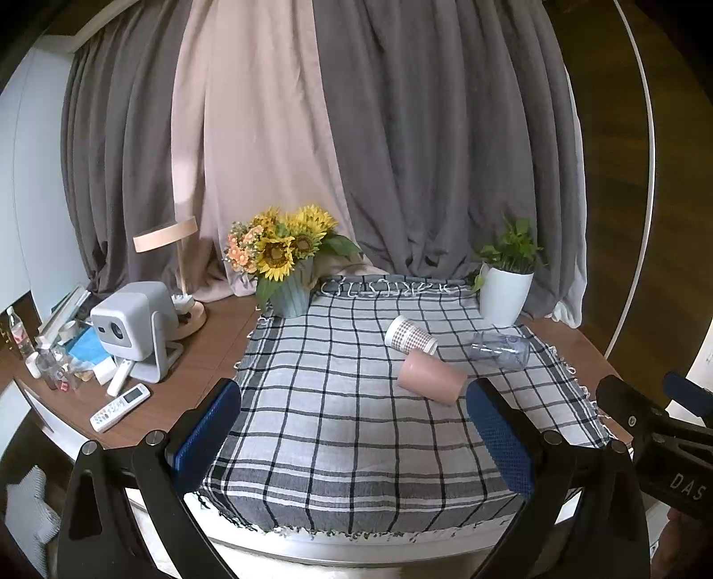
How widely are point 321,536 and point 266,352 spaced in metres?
0.393

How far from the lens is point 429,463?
1.070ft

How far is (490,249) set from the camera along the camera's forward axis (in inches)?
22.46

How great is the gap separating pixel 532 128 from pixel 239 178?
0.781 m

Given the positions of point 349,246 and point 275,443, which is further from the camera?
point 349,246

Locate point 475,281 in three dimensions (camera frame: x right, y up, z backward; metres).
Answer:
(0.292, 0.049, -0.606)

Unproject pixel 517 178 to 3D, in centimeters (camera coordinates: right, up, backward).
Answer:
(41.9, 31.5, -55.6)

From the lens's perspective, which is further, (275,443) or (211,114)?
(211,114)

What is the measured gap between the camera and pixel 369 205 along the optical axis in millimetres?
705

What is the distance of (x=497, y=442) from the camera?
0.075m

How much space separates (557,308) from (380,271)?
0.555m

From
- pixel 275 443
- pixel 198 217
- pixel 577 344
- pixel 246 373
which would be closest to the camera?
pixel 275 443

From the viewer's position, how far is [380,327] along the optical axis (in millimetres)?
649

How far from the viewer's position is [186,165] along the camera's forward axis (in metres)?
0.603

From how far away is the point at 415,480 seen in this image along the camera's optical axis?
0.998 ft

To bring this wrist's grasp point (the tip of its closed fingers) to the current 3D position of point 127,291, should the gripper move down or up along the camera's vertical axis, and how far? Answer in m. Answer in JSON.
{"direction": "up", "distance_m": 0.057}

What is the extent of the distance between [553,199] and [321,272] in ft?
2.208

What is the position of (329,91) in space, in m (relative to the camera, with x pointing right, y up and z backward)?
(-0.064, 0.562, -0.569)

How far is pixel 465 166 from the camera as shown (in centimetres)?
57.8

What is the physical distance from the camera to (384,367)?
1.705ft

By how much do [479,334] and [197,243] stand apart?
0.824 metres

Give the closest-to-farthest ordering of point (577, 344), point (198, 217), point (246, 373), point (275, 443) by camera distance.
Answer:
point (275, 443) → point (246, 373) → point (577, 344) → point (198, 217)

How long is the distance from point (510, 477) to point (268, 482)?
0.348 m

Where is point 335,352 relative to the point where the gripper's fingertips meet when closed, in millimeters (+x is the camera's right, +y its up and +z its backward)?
(-36, -71, -435)

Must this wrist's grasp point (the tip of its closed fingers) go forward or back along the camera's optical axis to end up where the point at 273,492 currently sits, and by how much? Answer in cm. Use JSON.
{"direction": "forward", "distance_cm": 15.8}

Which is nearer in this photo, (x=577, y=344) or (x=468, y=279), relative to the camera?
(x=577, y=344)

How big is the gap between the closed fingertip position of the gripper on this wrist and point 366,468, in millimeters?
279
